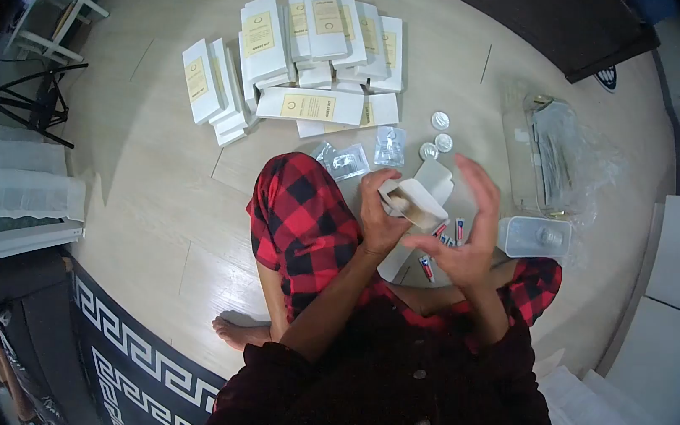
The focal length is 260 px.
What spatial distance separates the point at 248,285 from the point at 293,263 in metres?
0.199

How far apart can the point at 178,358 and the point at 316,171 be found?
62.7cm

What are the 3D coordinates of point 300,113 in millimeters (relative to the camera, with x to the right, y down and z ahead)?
(-72, -180, 440)

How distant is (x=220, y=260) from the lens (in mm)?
515

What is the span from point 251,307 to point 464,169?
500 mm

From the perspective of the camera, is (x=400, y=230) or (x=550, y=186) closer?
(x=400, y=230)

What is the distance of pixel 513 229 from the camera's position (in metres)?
0.465

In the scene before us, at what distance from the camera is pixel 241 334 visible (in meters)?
0.475

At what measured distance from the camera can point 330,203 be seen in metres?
0.418

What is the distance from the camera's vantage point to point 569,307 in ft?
1.777

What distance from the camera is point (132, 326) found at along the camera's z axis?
51.8 centimetres

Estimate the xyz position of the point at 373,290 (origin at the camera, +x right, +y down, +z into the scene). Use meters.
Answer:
(0.059, 0.138, 0.440)

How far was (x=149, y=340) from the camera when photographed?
1.705 ft

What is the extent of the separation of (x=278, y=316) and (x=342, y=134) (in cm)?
37.2

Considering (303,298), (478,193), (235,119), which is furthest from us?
(235,119)

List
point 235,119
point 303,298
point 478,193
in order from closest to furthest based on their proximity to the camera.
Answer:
point 478,193
point 303,298
point 235,119

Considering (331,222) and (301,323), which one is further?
(331,222)

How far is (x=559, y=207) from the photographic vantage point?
46.2 centimetres

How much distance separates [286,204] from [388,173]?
16.6 cm

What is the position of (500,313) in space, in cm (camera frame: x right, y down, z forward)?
(20.0, 12.5, 25.8)

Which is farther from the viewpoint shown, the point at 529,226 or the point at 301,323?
the point at 529,226

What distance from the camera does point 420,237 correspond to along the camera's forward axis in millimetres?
233

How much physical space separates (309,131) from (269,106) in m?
0.093
